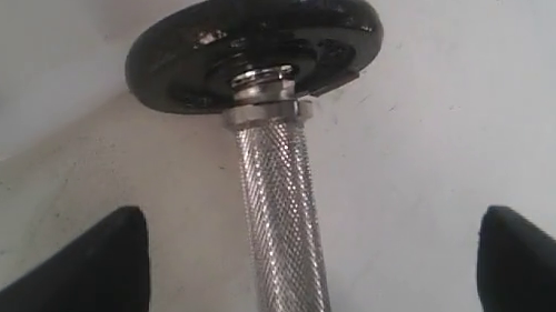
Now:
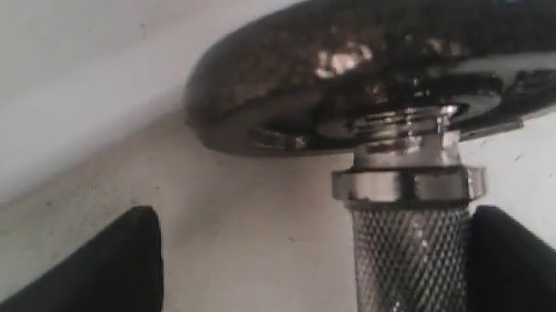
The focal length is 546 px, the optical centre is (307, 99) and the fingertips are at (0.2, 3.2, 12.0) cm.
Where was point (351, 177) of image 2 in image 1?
[228, 110]
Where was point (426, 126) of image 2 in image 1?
[272, 77]
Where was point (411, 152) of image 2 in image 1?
[266, 94]
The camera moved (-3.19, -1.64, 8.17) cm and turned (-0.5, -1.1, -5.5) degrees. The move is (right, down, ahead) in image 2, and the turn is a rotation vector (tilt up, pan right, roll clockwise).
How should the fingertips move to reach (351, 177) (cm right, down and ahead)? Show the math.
Same point in image 1: (228, 110)
Lens distortion: small
With the camera's turn undone = (228, 110) rotated by (0.5, 1.1, 5.5) degrees = (238, 98)
Shift in x = 238 − 351 = -113 px
Pixels from centre = 238 − 307 = -69 px
Depth = (focal length × move right − pixels from centre × move ahead) ÷ shift = (546 × (-3.19) − (-69) × 8.17) ÷ (-113) = (-1741.74 − (-563.73)) ÷ (-113) = -1178.01 ÷ (-113) = 10.4 cm
Right of the camera = (x − centre x) × depth ÷ focal length = (351 − 307) × 10.4 ÷ 546 = 0.8 cm
Down from the camera = (y − centre y) × depth ÷ focal length = (177 − 99) × 10.4 ÷ 546 = 1.5 cm
Offset = (right, down, depth) − fingertips = (0.8, 1.5, 10.4) − (0.2, 3.2, 12.0) = (0.6, -1.7, -1.6) cm
Between the fingers? no
